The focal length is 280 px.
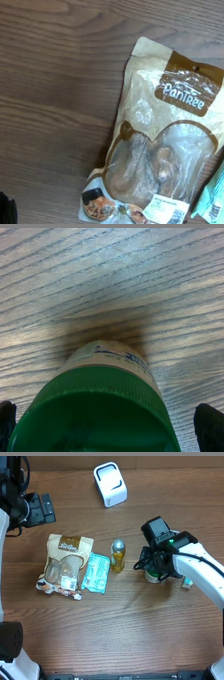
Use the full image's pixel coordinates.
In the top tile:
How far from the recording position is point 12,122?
1.176ft

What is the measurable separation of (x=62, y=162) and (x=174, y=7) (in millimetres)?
233

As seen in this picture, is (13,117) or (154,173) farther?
(13,117)

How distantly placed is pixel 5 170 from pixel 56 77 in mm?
131

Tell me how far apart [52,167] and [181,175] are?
15.9 cm

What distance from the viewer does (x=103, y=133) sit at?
0.353 m

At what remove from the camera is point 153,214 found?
0.323m

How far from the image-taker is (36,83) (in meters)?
0.351

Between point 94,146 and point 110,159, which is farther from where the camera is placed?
point 94,146

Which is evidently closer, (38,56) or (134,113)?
(134,113)

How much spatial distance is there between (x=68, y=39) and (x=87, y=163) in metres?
0.153

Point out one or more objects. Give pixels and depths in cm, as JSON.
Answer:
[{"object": "brown snack pouch", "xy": [168, 143], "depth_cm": 32.8}]

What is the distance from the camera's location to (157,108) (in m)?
0.323

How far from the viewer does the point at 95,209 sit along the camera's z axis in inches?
12.96

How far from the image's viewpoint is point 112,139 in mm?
353

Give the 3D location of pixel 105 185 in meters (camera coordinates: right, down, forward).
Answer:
(-0.006, 0.083, 0.324)

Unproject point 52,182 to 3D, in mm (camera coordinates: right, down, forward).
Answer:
(-72, 88, 365)

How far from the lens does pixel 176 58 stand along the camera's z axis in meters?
0.325
